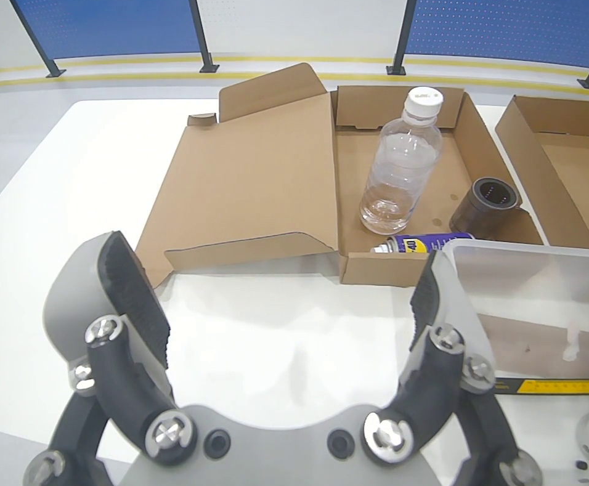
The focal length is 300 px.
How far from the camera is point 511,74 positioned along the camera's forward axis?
207.9 cm

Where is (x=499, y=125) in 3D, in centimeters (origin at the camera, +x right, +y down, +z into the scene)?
(34.7, -19.8, 49.6)

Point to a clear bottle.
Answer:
[400, 169]

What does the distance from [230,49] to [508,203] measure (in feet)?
8.196

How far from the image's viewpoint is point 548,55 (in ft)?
6.542

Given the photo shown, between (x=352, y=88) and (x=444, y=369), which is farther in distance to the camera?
(x=352, y=88)

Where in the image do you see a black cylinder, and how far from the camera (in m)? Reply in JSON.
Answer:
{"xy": [487, 204], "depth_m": 0.334}

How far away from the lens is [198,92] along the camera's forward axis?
211.0 cm

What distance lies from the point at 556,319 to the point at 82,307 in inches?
17.42

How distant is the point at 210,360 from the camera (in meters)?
0.316

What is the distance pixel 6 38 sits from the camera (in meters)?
2.179

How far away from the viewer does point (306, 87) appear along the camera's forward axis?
47.6 cm

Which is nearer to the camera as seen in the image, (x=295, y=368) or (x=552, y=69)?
(x=295, y=368)

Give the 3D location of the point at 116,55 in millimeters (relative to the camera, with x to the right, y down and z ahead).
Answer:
(-1508, -1588, 2302)

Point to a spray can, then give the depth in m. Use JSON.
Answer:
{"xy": [420, 243], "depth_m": 0.338}

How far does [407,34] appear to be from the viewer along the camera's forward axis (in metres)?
2.006

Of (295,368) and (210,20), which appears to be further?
(210,20)

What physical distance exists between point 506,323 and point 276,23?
94.93 inches

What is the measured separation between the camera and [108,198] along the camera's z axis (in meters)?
0.449

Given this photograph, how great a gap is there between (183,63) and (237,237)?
8.573 ft
